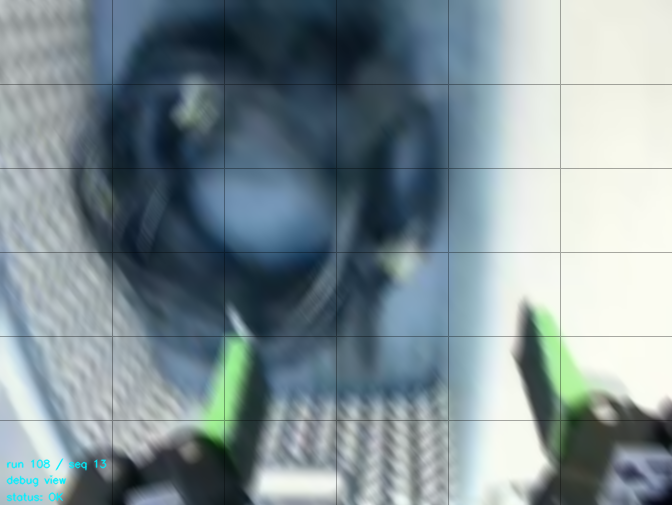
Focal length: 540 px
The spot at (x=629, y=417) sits 94 millimetres from the camera.
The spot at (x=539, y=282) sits 323 millimetres from the camera.
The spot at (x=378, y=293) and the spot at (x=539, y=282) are 102 millimetres apart.
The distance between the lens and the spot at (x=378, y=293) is 320 millimetres.
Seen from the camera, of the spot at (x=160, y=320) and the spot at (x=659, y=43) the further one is the spot at (x=160, y=320).
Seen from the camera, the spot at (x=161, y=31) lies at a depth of 278 millimetres.
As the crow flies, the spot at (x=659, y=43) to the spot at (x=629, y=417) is 249 millimetres.
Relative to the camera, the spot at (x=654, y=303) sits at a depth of 321 millimetres.
